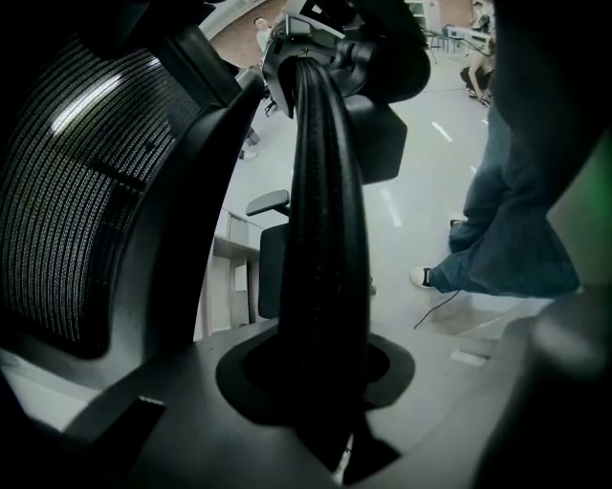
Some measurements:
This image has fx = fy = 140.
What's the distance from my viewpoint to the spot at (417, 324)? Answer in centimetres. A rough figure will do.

73 centimetres

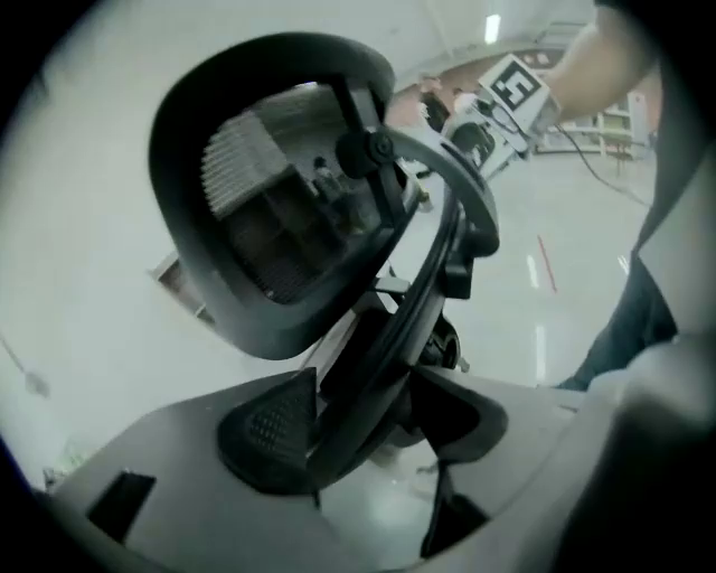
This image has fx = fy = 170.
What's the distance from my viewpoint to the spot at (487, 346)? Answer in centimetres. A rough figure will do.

90 centimetres

